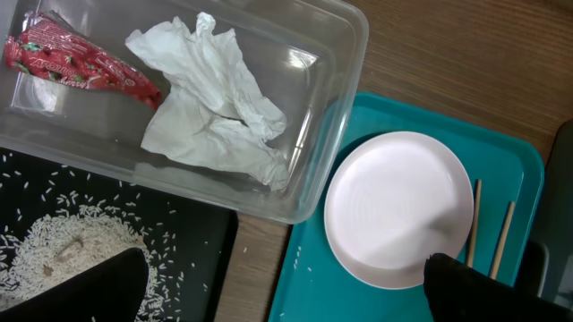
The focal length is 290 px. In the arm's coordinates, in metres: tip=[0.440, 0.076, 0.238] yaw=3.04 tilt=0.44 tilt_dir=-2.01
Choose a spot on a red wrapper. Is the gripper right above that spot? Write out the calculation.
Red wrapper: at (81, 65)
Going straight down, the gripper lands at: (253, 183)
Gap right in the picture ≈ -0.168 m
Gap up in the picture ≈ 0.118 m
Picture right, in the arm's axes = (cos(yaw), sin(yaw)) = (cos(3.04), sin(3.04)) = (-0.995, 0.101)
Picture up, in the arm's axes = (-sin(yaw), cos(yaw)) = (-0.101, -0.995)
Move = gap right * picture right + gap up * picture up = -0.168 * (-0.995, 0.101) + 0.118 * (-0.101, -0.995) = (0.155, -0.134) m
New position = tip + move = (0.440, 0.076) + (0.155, -0.134) = (0.595, -0.058) m
Distance to move = sqrt(0.155^2 + (-0.134)^2) = 0.205 m
Lined up (within 0.02 m)? 0.205 >= 0.02, so no
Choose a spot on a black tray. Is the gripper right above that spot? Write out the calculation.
Black tray: at (198, 241)
Going straight down, the gripper lands at: (253, 183)
Gap right in the picture ≈ -0.061 m
Gap up in the picture ≈ -0.068 m
Picture right, in the arm's axes = (cos(yaw), sin(yaw)) = (cos(3.04), sin(3.04)) = (-0.995, 0.101)
Picture up, in the arm's axes = (-sin(yaw), cos(yaw)) = (-0.101, -0.995)
Move = gap right * picture right + gap up * picture up = -0.061 * (-0.995, 0.101) + (-0.068) * (-0.101, -0.995) = (0.068, 0.061) m
New position = tip + move = (0.440, 0.076) + (0.068, 0.061) = (0.508, 0.137) m
Distance to move = sqrt(0.068^2 + 0.061^2) = 0.091 m
Lined up (within 0.02 m)? 0.091 >= 0.02, so no
